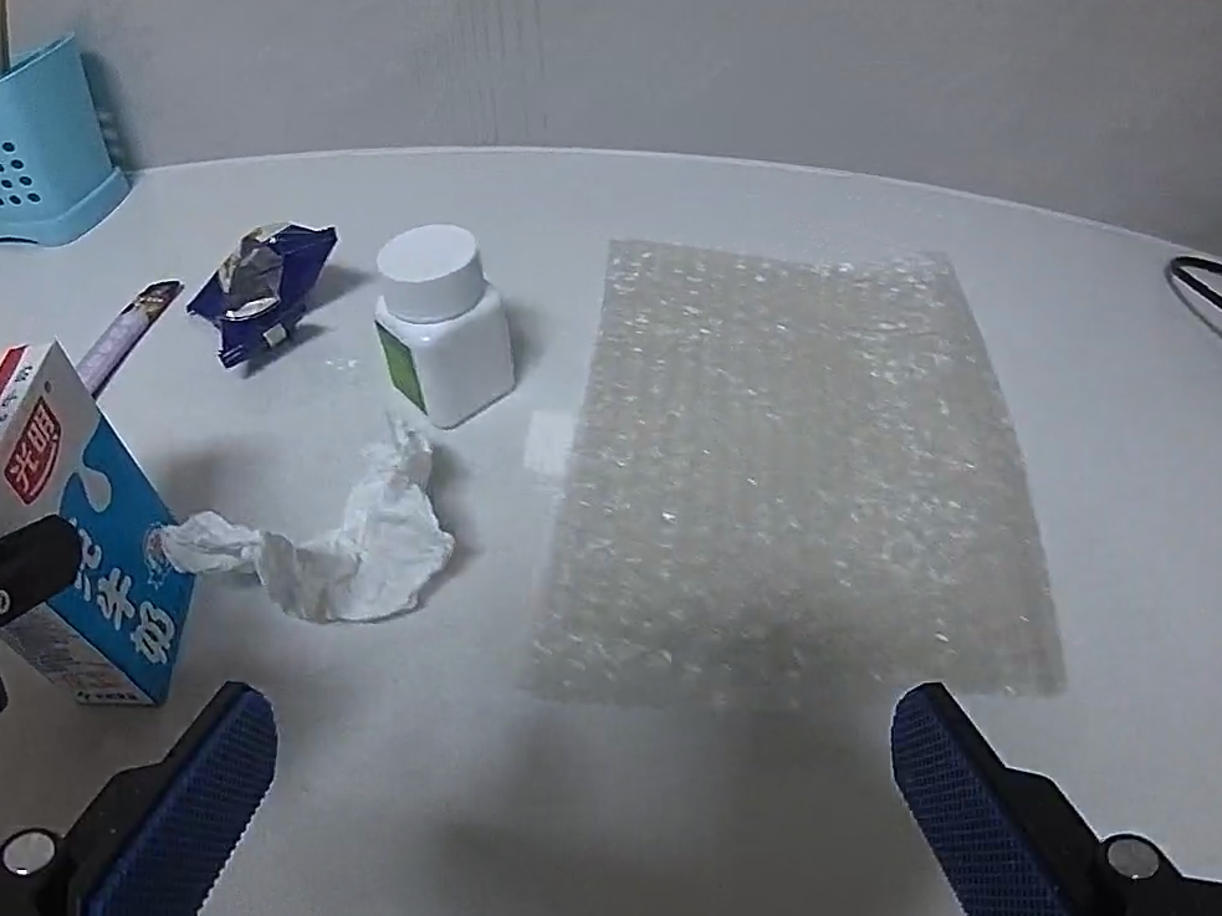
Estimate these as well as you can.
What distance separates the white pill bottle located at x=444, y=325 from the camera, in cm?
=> 26.3
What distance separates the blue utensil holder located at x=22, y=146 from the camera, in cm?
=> 36.8
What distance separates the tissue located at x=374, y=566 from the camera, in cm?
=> 24.3
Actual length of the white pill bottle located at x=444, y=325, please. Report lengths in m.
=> 0.076
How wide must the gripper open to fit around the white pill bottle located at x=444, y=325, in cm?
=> 4.7
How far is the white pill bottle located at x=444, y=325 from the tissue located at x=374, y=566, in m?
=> 0.087
